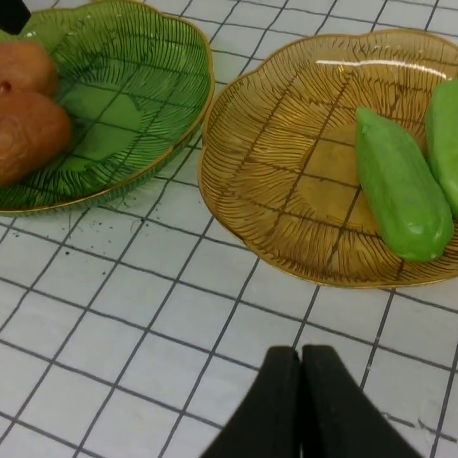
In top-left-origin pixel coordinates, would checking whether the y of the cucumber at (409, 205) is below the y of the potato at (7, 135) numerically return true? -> No.
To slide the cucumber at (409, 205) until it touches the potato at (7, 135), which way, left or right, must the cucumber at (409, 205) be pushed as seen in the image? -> Left.
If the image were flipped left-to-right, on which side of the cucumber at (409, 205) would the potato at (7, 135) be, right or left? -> Right.
